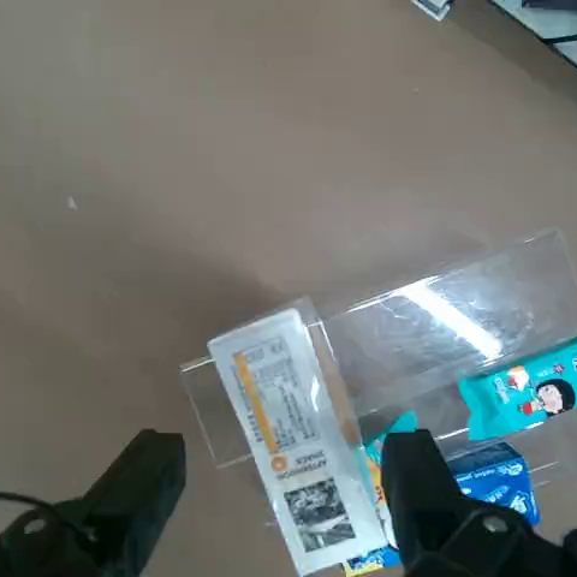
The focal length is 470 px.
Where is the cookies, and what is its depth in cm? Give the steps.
Position in the image: (290, 444)
Edges: (255, 460), (339, 426)
Size in the image = √((339 - 255)² + (460 - 426)²) = 91 px
True size ≈ 3.4 cm
Distance from the camera = focal length × true size / size in the image = 470 × 3.4 / 91 = 17.6 cm
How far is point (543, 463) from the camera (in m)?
0.483
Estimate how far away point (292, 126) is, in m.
0.472
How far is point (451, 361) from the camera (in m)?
0.334
